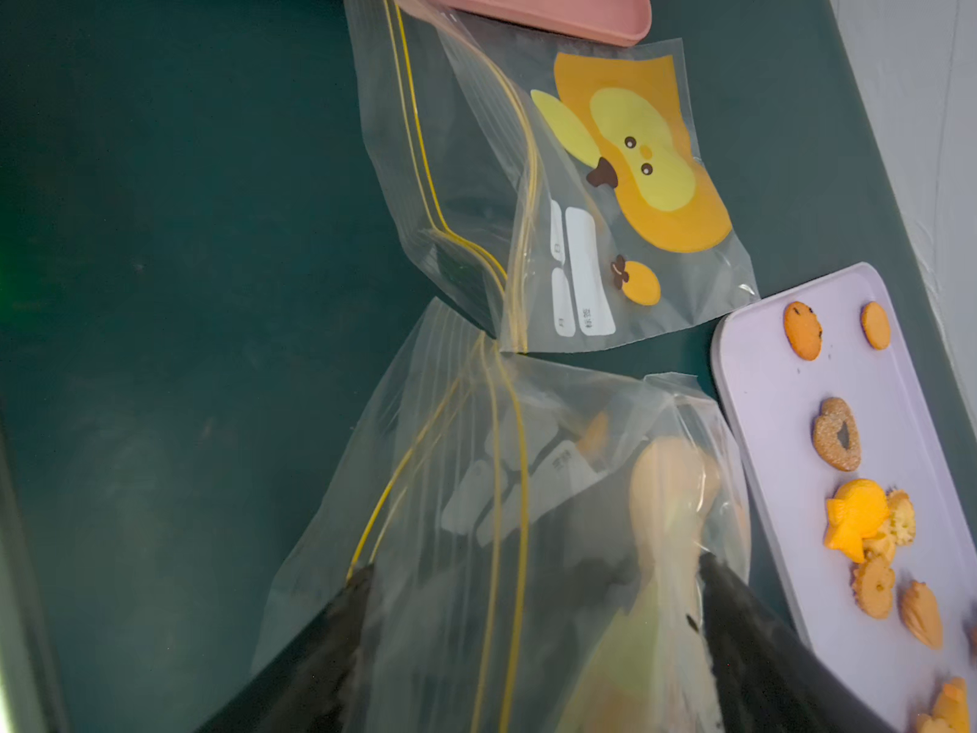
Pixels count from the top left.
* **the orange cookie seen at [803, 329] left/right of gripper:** right
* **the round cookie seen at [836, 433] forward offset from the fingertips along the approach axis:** 19.7 cm
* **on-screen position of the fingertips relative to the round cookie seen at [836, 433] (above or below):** below
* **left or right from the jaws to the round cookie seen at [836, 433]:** right
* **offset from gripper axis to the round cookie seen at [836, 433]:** right: 22.5 cm, then down: 10.2 cm
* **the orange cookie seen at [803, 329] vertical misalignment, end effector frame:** down: 3.7 cm
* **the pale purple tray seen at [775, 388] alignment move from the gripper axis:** right: 16.6 cm, then down: 6.2 cm
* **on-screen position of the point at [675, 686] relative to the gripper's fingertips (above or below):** below
